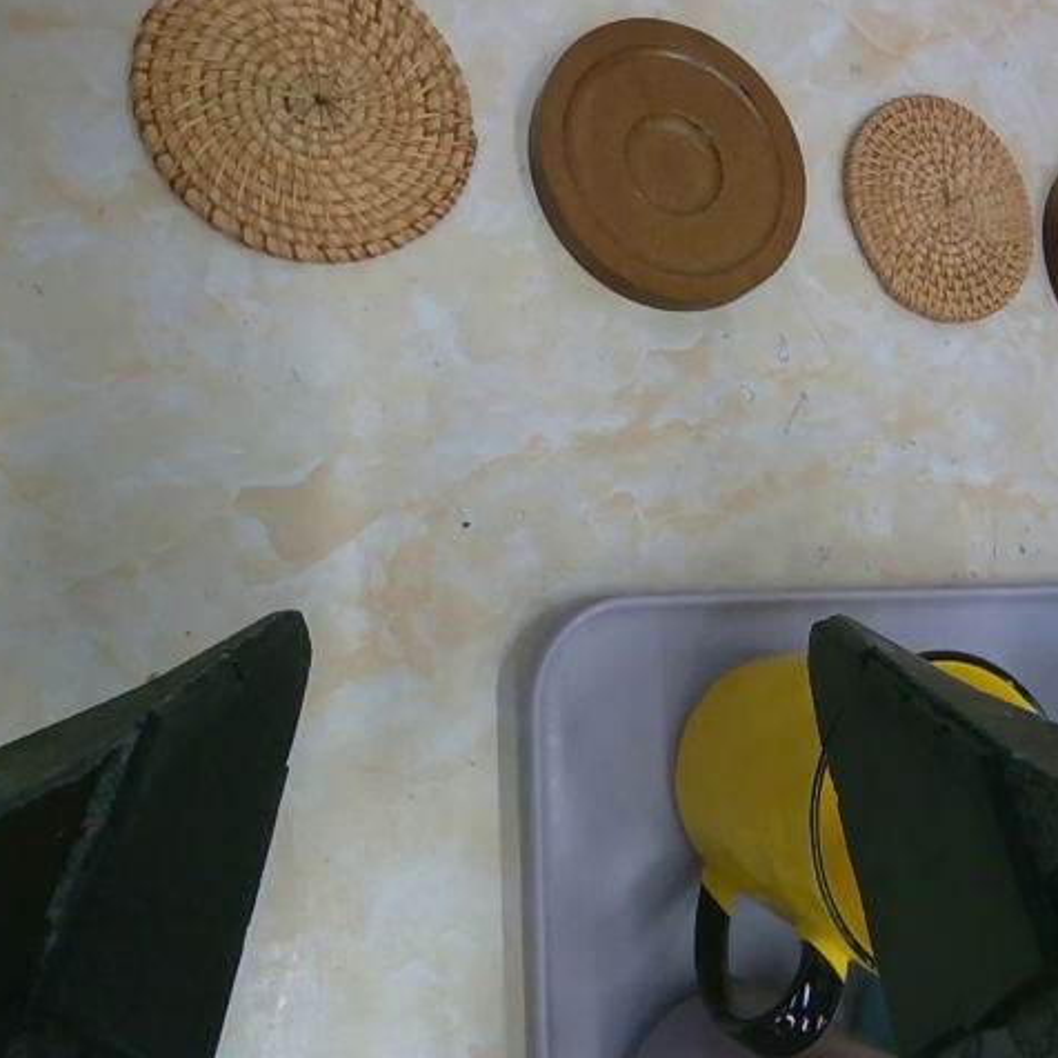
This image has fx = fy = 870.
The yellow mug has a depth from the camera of 0.244m.
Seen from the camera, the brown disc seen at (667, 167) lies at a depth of 0.319m.
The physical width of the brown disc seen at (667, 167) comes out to 0.108m.
